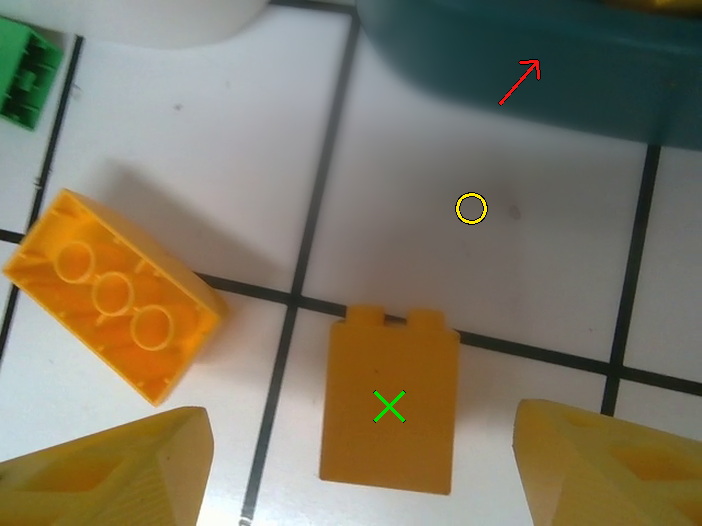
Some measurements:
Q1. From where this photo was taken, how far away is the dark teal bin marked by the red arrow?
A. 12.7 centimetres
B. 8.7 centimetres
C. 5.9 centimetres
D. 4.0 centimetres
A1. B.

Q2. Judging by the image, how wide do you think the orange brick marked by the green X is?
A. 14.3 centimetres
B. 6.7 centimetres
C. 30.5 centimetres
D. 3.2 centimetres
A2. D.

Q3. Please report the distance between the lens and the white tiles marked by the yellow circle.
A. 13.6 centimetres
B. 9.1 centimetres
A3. A.

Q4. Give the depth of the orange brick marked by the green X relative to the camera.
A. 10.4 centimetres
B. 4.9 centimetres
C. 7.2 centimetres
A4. A.

